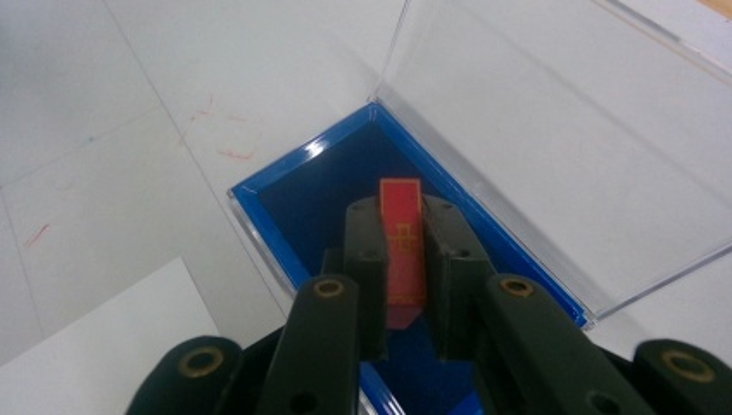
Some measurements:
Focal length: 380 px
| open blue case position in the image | (283, 227) |
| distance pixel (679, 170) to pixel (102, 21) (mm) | 348 |
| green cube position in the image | green cube not visible |
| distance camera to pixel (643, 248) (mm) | 165 |
